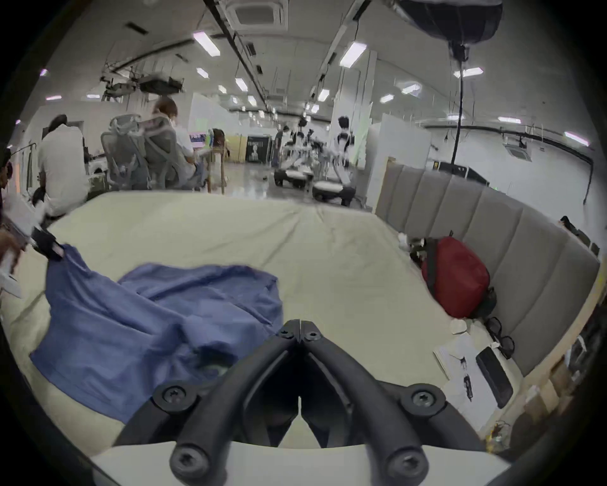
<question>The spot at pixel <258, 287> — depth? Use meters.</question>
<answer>0.356 m.</answer>
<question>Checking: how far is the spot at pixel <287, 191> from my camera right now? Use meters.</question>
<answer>3.432 m.</answer>
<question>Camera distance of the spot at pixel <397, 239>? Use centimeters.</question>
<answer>74.5 cm.</answer>
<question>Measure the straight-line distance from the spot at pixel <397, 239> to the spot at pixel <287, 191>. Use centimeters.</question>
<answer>296.1 cm.</answer>
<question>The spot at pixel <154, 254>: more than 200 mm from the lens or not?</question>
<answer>Yes.</answer>
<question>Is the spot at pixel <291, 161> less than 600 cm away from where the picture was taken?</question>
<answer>Yes.</answer>
